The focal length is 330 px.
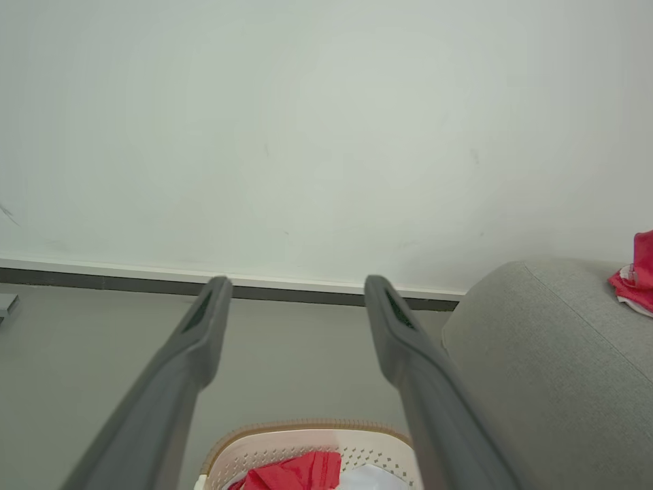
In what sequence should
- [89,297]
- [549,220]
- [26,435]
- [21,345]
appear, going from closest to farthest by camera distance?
[26,435] < [21,345] < [89,297] < [549,220]

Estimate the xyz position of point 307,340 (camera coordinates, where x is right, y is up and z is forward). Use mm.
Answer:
(-44, -217, 748)

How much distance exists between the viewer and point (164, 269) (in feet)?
2.315

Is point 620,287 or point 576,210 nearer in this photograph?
point 620,287

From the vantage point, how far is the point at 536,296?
0.544 meters

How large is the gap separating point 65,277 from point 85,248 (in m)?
0.088

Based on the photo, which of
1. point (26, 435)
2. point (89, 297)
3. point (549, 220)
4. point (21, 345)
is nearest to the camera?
point (26, 435)

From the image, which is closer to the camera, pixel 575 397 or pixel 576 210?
pixel 575 397

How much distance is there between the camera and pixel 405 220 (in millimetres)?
787

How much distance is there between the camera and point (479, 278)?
946 millimetres

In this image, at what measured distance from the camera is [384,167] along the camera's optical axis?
2.305 feet

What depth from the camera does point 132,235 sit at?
0.650 metres

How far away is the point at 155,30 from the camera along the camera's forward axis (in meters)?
0.490

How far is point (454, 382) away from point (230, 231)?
0.673m

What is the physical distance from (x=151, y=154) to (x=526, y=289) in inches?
26.69

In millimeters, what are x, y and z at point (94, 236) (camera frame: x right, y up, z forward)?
(-473, 19, 632)

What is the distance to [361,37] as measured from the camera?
22.37 inches

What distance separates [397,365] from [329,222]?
2.191 feet

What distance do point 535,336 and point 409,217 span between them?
35.4 centimetres

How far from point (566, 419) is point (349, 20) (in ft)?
2.166

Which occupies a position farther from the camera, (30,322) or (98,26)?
(30,322)

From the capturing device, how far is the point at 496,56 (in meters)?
0.637

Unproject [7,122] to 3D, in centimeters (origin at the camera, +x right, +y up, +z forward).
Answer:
(-53.1, 20.8, 49.4)
